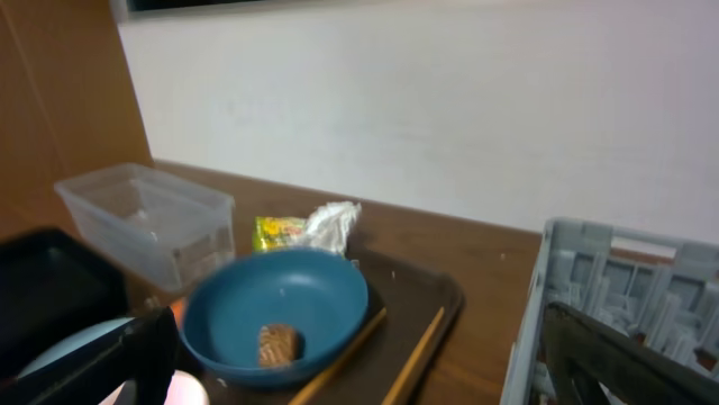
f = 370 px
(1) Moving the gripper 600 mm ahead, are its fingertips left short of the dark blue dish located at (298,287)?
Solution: No.
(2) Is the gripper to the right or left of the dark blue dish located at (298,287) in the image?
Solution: Right.
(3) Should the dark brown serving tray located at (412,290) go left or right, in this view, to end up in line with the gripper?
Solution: Left.
